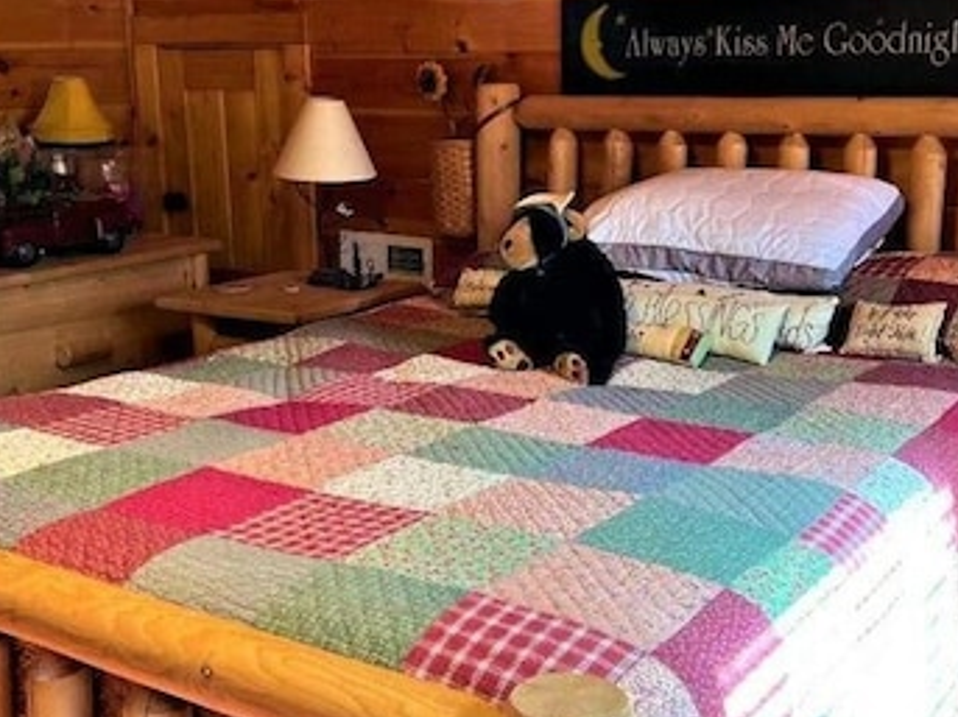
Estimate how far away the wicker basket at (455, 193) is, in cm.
348.2
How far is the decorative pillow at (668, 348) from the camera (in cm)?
251.2
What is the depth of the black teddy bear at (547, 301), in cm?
251.2
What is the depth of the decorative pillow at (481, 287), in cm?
295.3
